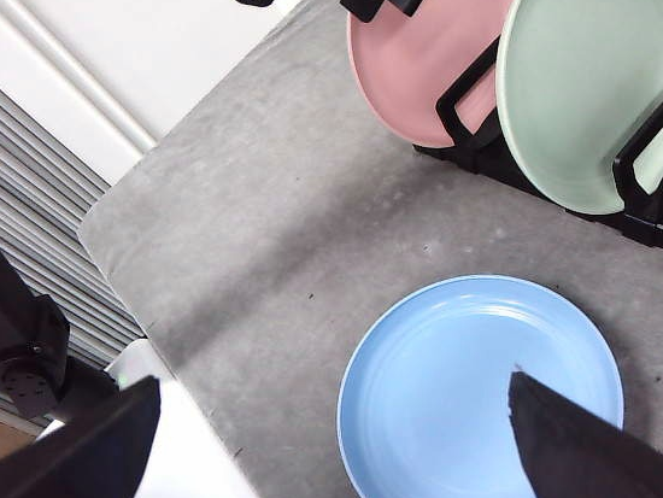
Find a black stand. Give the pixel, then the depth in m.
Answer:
(12, 337), 0.467 m

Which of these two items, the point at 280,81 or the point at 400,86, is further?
the point at 280,81

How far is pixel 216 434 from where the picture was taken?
49.5cm

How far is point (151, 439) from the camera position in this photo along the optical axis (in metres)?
0.117

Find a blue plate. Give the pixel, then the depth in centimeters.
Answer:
(458, 421), 38.9 centimeters

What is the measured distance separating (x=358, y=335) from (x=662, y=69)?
32.2 cm

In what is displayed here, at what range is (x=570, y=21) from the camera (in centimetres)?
38.2

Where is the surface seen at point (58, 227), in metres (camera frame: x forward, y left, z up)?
(1.531, 0.761, 0.060)

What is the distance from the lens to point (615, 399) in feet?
1.102

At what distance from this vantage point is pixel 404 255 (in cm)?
51.3

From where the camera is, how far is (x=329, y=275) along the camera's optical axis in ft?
1.779

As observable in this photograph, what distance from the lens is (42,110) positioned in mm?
1402

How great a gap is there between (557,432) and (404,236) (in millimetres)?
432

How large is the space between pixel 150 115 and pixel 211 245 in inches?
40.91

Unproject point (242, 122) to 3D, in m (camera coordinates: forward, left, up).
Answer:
(0.800, 0.129, 0.185)

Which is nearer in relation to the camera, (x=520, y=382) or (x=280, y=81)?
(x=520, y=382)

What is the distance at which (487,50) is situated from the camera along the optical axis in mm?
513

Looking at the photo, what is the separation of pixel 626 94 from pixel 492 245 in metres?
0.152

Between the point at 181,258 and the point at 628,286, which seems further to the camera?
the point at 181,258
